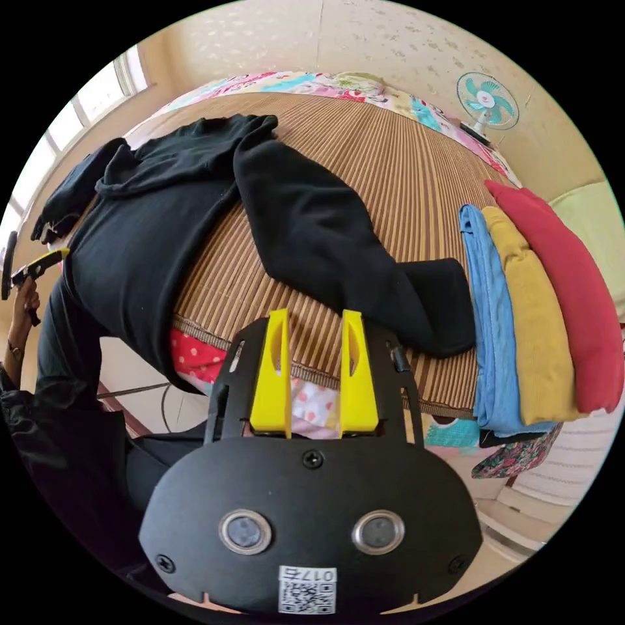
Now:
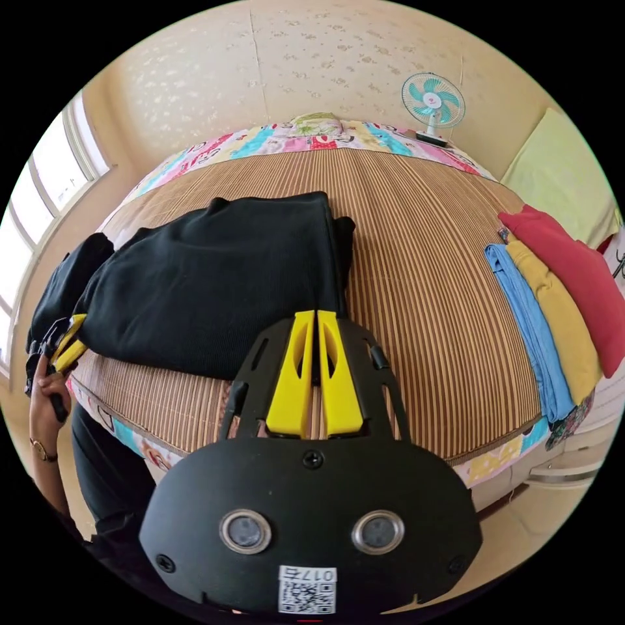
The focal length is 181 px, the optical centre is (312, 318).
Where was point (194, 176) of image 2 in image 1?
[220, 100]
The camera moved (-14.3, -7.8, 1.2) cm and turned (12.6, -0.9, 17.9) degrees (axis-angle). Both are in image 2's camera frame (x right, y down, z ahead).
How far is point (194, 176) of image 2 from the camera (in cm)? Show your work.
Match in image 1: (220, 100)
Lens distortion: too large to triangulate
Estimated depth ≈ 49.7 cm
